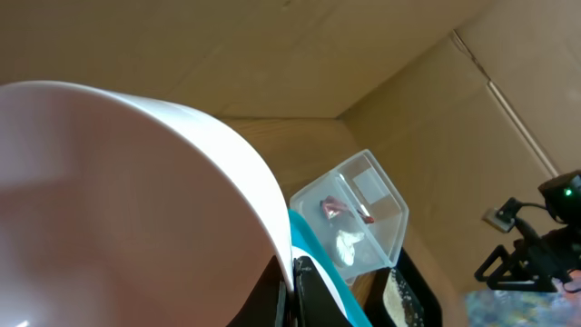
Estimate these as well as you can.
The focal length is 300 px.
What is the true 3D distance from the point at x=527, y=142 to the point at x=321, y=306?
114.6 cm
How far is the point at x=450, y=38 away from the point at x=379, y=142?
41.5 cm
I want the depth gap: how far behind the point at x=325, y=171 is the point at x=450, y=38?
22.6 cm
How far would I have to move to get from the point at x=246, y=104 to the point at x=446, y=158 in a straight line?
81.8 cm
